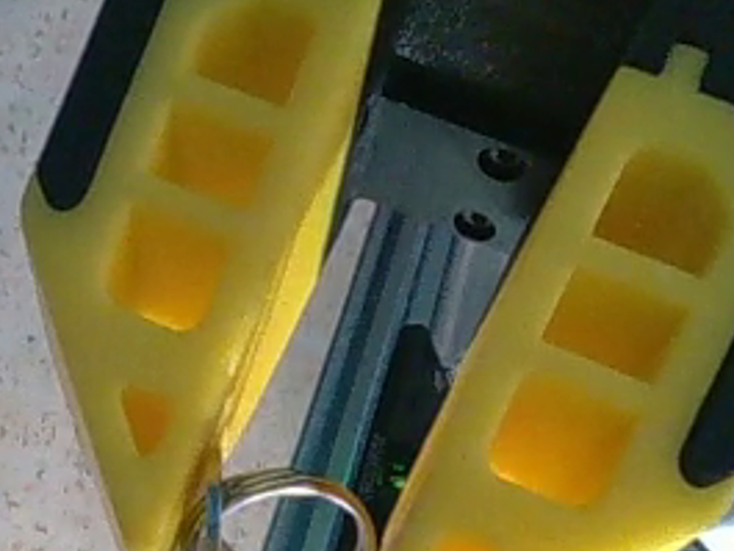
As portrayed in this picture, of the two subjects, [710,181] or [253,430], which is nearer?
[710,181]

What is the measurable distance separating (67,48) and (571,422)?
10.24 inches

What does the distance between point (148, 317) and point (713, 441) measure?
55mm

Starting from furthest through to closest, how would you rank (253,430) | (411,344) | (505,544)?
(411,344), (253,430), (505,544)

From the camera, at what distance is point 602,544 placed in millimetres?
99

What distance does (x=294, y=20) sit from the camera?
11.0cm

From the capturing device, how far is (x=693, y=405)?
10.2 centimetres

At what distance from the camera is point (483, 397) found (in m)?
0.101

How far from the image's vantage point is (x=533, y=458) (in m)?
0.106

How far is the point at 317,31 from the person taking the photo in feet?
0.356

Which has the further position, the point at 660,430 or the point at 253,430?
the point at 253,430

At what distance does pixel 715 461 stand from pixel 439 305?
1.675 ft

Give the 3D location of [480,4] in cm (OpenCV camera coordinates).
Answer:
(1.3, -3.2, 13.5)

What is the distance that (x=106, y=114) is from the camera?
0.106 meters

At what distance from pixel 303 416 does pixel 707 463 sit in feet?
1.153

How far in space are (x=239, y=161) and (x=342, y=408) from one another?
1.239 feet

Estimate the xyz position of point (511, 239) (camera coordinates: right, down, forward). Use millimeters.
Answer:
(21, -5, 167)

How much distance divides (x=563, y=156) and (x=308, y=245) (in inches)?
1.89

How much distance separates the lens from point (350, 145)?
0.117 m

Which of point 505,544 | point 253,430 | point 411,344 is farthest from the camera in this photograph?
point 411,344

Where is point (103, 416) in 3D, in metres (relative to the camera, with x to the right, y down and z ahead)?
(-0.025, 0.013, 0.100)

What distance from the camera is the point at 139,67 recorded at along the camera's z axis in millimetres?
107
